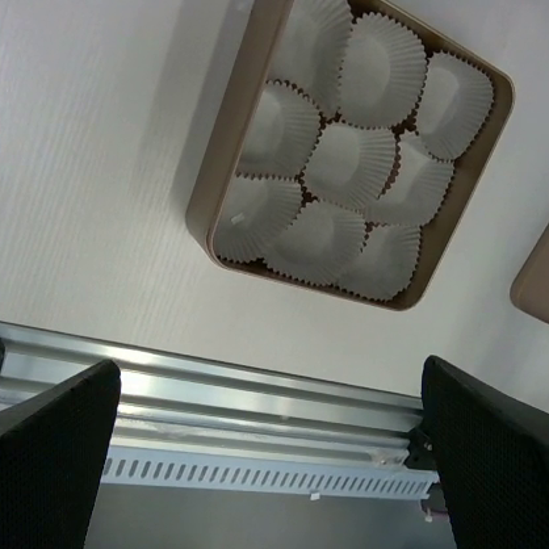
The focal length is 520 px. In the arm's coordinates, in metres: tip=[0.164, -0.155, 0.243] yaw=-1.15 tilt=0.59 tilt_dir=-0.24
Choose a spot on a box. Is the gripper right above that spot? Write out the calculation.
Box: at (271, 9)
Where the gripper would land: (137, 201)
Gap right in the picture ~ 0.082 m
Gap up in the picture ~ 0.114 m
Picture right, in the arm's axes = (cos(yaw), sin(yaw)) = (cos(-1.15), sin(-1.15)) = (0.408, -0.913)
Picture up, in the arm's axes = (-sin(yaw), cos(yaw)) = (0.913, 0.408)
Move = gap right * picture right + gap up * picture up = 0.082 * (0.408, -0.913) + 0.114 * (0.913, 0.408) = (0.138, -0.028) m
New position = tip + move = (0.164, -0.155) + (0.138, -0.028) = (0.302, -0.183) m
Length of the move = sqrt(0.138**2 + (-0.028)**2) = 0.141 m
Lined up (within 0.02 m)? 0.141 >= 0.02, so no
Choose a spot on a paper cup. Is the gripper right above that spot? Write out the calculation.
Paper cup: at (385, 65)
Where the gripper would land: (137, 201)
Gap right in the picture ~ 0.176 m
Gap up in the picture ~ 0.085 m
Picture right, in the arm's axes = (cos(yaw), sin(yaw)) = (cos(-1.15), sin(-1.15)) = (0.408, -0.913)
Picture up, in the arm's axes = (-sin(yaw), cos(yaw)) = (0.913, 0.408)
Move = gap right * picture right + gap up * picture up = 0.176 * (0.408, -0.913) + 0.085 * (0.913, 0.408) = (0.149, -0.126) m
New position = tip + move = (0.164, -0.155) + (0.149, -0.126) = (0.313, -0.281) m
Length of the move = sqrt(0.149**2 + (-0.126)**2) = 0.195 m
Lined up (within 0.02 m)? 0.195 >= 0.02, so no
